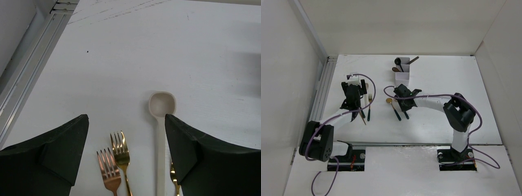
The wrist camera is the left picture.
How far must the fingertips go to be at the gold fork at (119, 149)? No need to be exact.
About 122 mm
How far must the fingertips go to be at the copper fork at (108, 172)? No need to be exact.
About 133 mm
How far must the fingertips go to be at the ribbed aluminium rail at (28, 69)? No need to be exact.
About 325 mm
